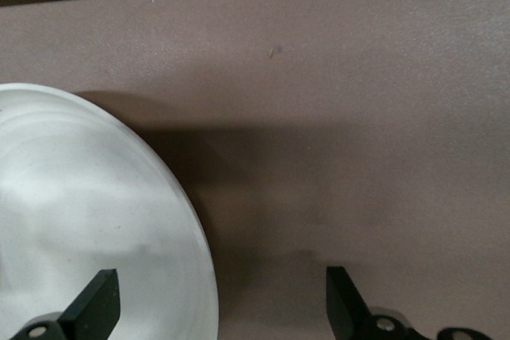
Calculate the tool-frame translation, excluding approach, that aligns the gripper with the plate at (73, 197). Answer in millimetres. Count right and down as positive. -84, -28
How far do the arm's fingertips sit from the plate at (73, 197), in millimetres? 94
